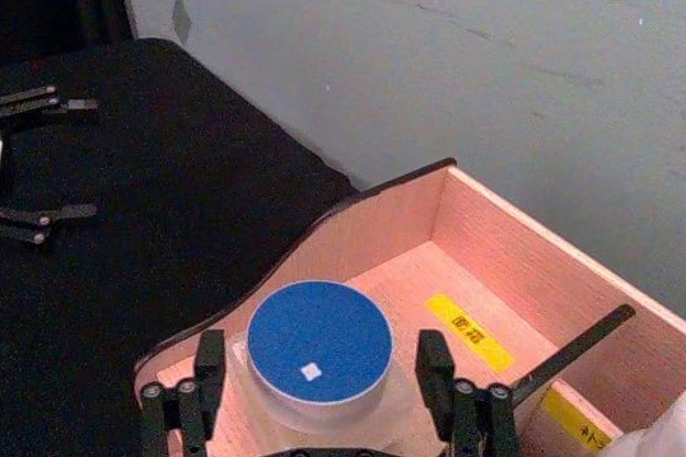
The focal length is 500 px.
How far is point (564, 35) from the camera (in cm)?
27.0
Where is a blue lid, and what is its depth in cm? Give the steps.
Location: (320, 340)
Opposite edges: (247, 341), (391, 341)
Apparent size = 391 - 247 = 144 px
True size ≈ 5.1 cm
Distance from the camera = focal length × true size / apparent size = 500 × 5.1 / 144 = 17.7 cm
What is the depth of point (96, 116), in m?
0.317
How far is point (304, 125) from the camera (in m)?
0.537
